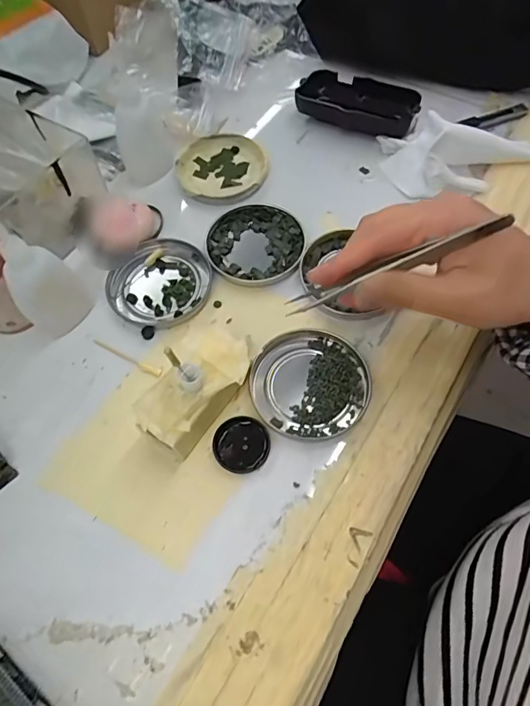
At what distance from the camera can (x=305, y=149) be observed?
42.1 centimetres

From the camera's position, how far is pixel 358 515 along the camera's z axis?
0.880 ft

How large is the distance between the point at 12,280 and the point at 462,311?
10.60 inches

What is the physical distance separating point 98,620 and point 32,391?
0.507ft

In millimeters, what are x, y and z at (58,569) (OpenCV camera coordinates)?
(-121, 127, 263)

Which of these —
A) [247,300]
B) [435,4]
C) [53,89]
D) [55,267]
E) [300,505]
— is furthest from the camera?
[53,89]

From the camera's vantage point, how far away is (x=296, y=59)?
0.468 meters

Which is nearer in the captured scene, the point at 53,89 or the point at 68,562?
the point at 68,562

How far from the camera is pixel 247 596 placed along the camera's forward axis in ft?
0.825

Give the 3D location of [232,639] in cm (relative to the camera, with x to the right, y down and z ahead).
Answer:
(-1.8, 15.5, 24.3)

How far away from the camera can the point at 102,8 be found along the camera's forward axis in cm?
47.9

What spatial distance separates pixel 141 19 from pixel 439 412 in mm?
504

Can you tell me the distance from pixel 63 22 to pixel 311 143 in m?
0.261

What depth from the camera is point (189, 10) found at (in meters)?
0.459

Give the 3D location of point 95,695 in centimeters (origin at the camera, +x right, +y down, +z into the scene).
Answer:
(-8.8, 17.9, 23.4)

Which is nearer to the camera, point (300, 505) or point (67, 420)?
point (300, 505)

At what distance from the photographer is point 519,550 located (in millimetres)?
263

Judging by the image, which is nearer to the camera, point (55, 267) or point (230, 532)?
point (230, 532)

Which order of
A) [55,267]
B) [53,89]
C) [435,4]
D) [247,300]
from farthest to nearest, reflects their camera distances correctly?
[53,89], [435,4], [247,300], [55,267]

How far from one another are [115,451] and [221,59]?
0.397 metres

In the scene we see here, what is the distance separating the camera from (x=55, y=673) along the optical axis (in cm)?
23.9

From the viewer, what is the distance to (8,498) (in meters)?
0.281

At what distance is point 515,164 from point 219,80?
0.287m
